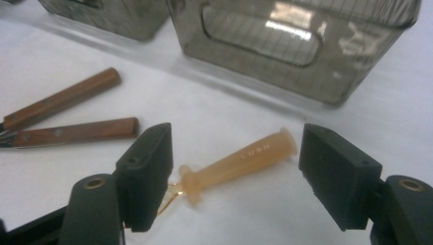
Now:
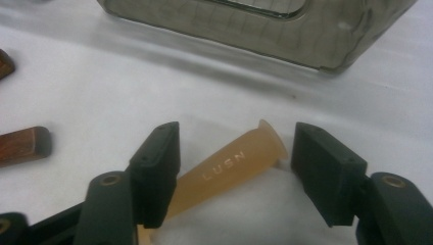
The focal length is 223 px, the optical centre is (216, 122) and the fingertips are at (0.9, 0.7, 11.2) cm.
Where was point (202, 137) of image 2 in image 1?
[239, 137]
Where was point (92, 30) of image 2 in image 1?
[172, 63]
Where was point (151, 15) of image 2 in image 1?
[214, 58]
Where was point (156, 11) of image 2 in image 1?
[217, 56]
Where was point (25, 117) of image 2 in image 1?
[124, 112]
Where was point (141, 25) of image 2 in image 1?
[205, 64]
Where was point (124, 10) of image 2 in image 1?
[197, 53]
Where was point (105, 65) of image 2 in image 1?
[179, 86]
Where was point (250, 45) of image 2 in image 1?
[277, 83]
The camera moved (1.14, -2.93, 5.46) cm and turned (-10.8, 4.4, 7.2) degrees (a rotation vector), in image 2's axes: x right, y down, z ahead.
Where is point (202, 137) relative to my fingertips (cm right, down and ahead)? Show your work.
Match in image 1: (239, 137)
Lens distortion: small
Without the rotation = (239, 137) rotated by (10.8, -4.4, -7.2) degrees = (221, 93)
Parallax in y = 93 - 137 = -44 px
Pixels from centre = 93 - 122 = -29 px
Depth = (focal length * move down - pixels from centre * move ahead) / parallax = (223 * (-2.93) - (-29) * 5.46) / (-44) = (-653.39 - (-158.34)) / (-44) = -495.05 / (-44) = 11.3 cm
Right of the camera = (x - centre x) * depth / focal length = (202 - 216) * 11.3 / 223 = -0.7 cm
Down from the camera = (y - centre y) * depth / focal length = (137 - 122) * 11.3 / 223 = 0.8 cm
Offset = (right, down, depth) - fingertips = (-0.7, 0.8, 11.3) - (0.9, 0.7, 11.2) = (-1.6, 0.1, 0.1) cm
Between the fingers? yes
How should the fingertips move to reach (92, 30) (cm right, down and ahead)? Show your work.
Match in image 1: (172, 63)
Lens distortion: small
Without the rotation = (172, 63) rotated by (10.8, -4.4, -7.2) degrees = (140, 21)
Parallax in x = 140 - 92 = 48 px
Pixels from centre = 140 - 216 = -76 px
Depth = (focal length * move right - pixels from centre * move ahead) / parallax = (223 * 1.14 - (-76) * 5.46) / 48 = (254.22 - (-414.96)) / 48 = 669.18 / 48 = 13.9 cm
Right of the camera = (x - centre x) * depth / focal length = (92 - 216) * 13.9 / 223 = -7.7 cm
Down from the camera = (y - centre y) * depth / focal length = (30 - 122) * 13.9 / 223 = -5.7 cm
Offset = (right, down, depth) - fingertips = (-7.7, -5.7, 13.9) - (0.9, 0.7, 11.2) = (-8.6, -6.4, 2.7) cm
Between the fingers? no
